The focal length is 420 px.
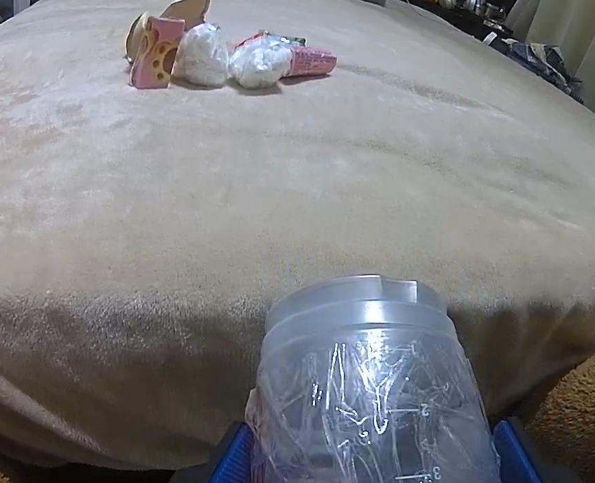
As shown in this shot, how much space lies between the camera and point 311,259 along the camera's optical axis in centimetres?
22.1

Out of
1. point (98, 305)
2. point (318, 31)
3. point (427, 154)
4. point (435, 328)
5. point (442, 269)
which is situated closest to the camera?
point (435, 328)

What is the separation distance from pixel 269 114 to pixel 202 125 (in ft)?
0.195

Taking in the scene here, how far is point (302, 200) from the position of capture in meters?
0.252

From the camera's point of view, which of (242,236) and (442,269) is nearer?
(242,236)

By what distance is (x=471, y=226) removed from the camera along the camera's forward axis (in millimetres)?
279

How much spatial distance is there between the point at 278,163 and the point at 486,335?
180mm

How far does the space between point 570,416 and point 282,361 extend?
0.341 m

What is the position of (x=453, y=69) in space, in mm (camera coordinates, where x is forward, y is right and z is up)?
(599, 228, 280)

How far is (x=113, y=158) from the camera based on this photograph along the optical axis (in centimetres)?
23.8

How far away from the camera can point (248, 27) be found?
1.753 ft

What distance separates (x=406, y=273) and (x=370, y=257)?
0.023 metres

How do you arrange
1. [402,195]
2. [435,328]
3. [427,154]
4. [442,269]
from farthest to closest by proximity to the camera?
[427,154], [402,195], [442,269], [435,328]

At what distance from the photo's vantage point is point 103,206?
0.209 metres

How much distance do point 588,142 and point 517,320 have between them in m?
0.497

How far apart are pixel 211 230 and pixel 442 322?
13.9cm

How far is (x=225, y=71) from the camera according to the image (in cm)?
35.2

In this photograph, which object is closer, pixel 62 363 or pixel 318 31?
pixel 62 363

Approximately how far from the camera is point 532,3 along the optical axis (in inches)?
70.40

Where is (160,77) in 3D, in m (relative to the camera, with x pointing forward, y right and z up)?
(0.327, -0.119, 0.140)

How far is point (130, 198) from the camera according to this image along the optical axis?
21.7 centimetres

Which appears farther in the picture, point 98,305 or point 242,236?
point 242,236

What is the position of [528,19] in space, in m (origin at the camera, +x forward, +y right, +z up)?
(1.799, 1.126, 1.257)
